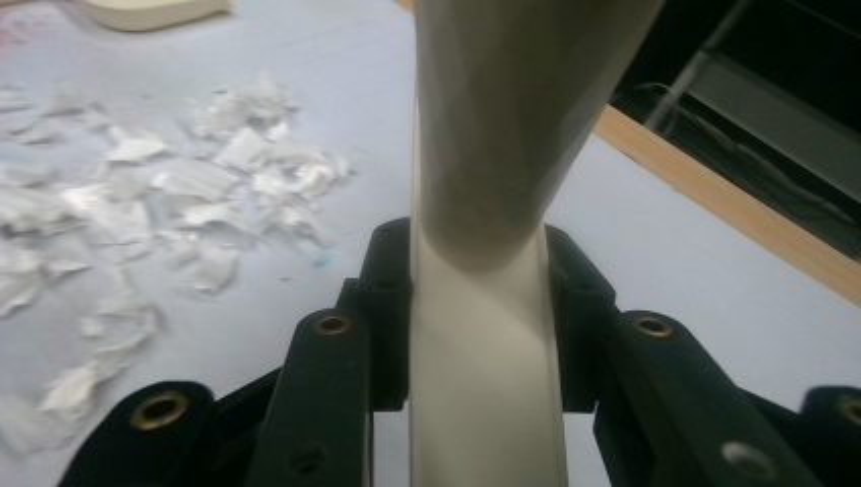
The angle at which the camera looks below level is 51°.
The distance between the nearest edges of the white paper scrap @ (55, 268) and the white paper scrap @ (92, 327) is 3 centimetres.
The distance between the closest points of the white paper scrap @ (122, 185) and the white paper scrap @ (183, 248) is 3 centimetres.
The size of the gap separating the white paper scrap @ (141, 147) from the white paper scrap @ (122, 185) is 1 centimetre.
